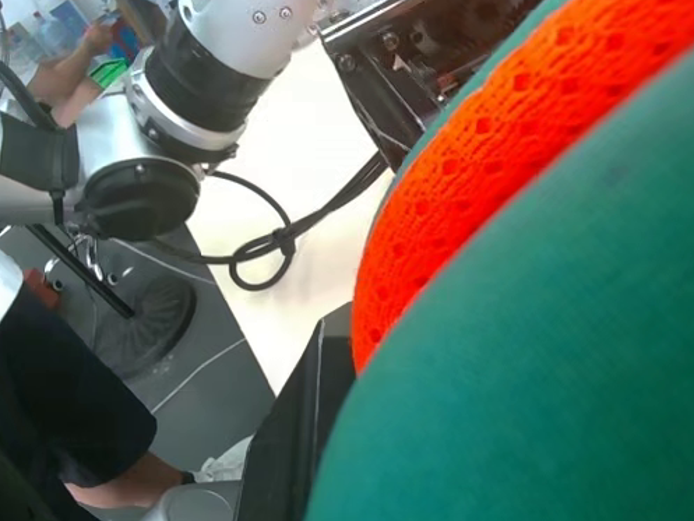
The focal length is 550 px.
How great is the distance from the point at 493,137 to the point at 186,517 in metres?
0.408

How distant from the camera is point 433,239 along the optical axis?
0.203 ft

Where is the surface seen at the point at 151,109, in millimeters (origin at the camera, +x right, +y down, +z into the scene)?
(-94, -72, 266)

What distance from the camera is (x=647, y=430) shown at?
0.149 feet

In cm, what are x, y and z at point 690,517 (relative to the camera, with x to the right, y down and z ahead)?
(2.9, 2.2, 4.6)

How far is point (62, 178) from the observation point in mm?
280

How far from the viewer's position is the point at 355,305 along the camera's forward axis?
2.69 inches

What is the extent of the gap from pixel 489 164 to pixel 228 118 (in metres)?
0.232

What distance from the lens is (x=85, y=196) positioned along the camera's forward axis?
0.277m

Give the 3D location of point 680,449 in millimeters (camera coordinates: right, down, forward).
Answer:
(28, 16, 45)

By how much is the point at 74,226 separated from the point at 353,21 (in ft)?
0.713

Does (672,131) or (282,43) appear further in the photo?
(282,43)

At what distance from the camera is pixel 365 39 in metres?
0.142

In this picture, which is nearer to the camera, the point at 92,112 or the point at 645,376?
the point at 645,376

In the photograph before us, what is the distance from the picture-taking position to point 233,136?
0.940 feet

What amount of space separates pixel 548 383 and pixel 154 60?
259mm

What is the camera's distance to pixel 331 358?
0.072 metres

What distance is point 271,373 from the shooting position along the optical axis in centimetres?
34.1

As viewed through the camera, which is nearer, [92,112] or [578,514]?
[578,514]

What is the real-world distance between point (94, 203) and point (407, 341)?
25.9 cm

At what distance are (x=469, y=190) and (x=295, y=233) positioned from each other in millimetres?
353
